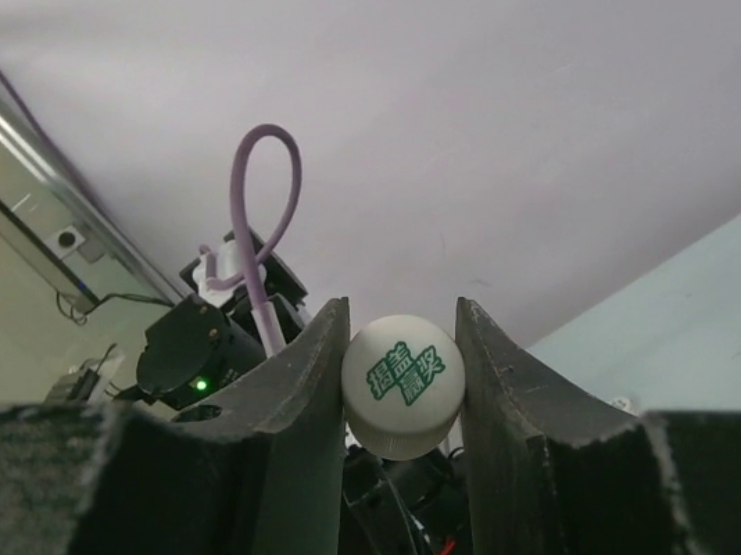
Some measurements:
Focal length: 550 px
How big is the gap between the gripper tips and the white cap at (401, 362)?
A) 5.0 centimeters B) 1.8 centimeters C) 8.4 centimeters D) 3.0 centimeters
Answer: D
